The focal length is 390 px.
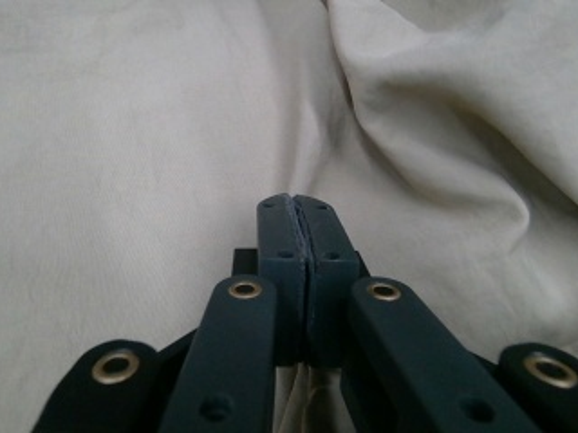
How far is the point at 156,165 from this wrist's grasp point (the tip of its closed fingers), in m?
0.09

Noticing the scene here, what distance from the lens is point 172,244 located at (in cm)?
15.2

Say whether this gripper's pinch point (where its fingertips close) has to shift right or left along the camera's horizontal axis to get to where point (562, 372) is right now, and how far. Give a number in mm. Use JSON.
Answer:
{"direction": "right", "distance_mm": 39}

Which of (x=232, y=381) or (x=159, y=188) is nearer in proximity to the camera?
(x=232, y=381)

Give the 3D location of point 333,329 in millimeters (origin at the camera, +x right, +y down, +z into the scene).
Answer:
(9, 23, 82)

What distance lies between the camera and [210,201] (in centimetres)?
16.1

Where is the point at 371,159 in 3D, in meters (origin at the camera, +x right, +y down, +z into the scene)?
(0.034, -0.023, 0.165)

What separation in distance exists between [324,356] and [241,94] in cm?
13.2

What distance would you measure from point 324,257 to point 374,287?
0.01 meters

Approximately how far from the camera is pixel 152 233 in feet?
0.51

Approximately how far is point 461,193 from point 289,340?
0.296 ft

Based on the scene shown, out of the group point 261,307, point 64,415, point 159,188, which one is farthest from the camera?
point 159,188

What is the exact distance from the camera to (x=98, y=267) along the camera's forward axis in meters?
0.15

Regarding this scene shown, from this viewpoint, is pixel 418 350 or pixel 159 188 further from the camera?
pixel 159 188

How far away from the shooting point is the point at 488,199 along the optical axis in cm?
13.9

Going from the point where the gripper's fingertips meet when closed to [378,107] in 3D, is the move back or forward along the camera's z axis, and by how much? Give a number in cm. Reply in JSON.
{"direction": "forward", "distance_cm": 5.2}

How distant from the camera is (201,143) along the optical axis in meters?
0.17

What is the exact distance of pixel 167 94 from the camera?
18.1cm

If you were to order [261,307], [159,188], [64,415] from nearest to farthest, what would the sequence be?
[64,415] → [261,307] → [159,188]

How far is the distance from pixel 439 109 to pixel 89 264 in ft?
0.50

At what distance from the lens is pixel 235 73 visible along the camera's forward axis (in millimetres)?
184

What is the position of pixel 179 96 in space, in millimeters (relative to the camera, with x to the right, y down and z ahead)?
(-51, -56, 181)

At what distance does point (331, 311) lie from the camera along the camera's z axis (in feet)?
0.27

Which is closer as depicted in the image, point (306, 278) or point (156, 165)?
point (306, 278)

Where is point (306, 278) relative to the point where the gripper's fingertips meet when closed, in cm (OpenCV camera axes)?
(0.3, 0.6, -3.1)

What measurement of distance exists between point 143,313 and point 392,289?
0.309 feet
